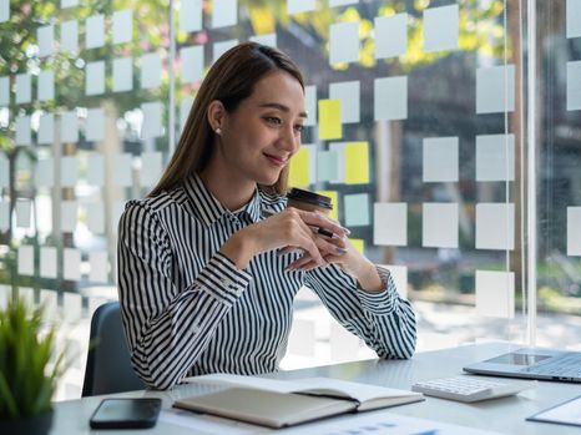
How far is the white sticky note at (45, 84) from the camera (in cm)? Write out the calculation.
Edges: (46, 70), (46, 101)
True span: about 15.6 cm
Span in pixels = 101 - 70 = 31 px
Focal length: about 820 px
Distance = focal length * true span / span in pixels = 820 * 15.6 / 31 = 412.6 cm
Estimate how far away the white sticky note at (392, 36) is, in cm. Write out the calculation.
Edges: (390, 15), (390, 57)
True span: about 15.5 cm
Span in pixels = 57 - 15 = 42 px
Distance = focal length * true span / span in pixels = 820 * 15.5 / 42 = 302.6 cm
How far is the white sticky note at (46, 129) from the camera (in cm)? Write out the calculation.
Edges: (46, 113), (45, 144)
True span: about 16.0 cm
Span in pixels = sqrt((46 - 45)^2 + (144 - 113)^2) = 31 px
Distance = focal length * true span / span in pixels = 820 * 16.0 / 31 = 423.2 cm
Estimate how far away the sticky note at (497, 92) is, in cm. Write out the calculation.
Edges: (495, 66), (495, 113)
True span: about 16.0 cm
Span in pixels = 113 - 66 = 47 px
Distance = focal length * true span / span in pixels = 820 * 16.0 / 47 = 279.1 cm
